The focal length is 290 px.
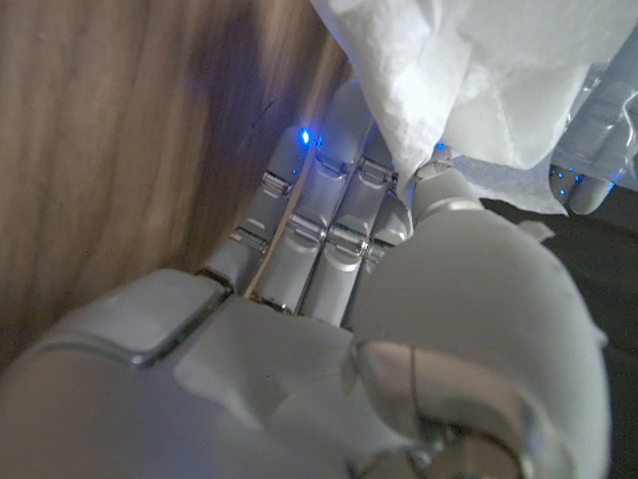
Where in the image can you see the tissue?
[493, 80]

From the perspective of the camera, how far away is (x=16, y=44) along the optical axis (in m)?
0.069

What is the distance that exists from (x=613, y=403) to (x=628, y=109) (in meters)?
0.713

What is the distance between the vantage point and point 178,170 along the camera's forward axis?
0.416ft

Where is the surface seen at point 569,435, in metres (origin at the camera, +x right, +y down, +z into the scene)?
(0.038, 0.027, 0.041)

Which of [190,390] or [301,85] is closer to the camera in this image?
[190,390]

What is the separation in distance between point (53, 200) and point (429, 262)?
0.101 metres

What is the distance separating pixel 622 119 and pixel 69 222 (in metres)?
0.248

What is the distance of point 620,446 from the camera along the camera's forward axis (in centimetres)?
57.3

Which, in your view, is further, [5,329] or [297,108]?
[297,108]

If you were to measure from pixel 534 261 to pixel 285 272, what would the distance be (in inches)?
2.89

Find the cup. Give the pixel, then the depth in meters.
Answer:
(626,99), 0.146 meters

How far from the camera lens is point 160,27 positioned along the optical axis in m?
0.096

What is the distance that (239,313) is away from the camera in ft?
0.242

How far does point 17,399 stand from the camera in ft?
0.171

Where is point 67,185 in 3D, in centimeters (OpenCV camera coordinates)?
(-7.0, -1.4, 8.9)

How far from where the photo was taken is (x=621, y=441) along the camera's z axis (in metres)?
0.569

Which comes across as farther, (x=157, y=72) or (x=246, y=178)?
(x=246, y=178)

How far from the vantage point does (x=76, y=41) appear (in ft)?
0.256
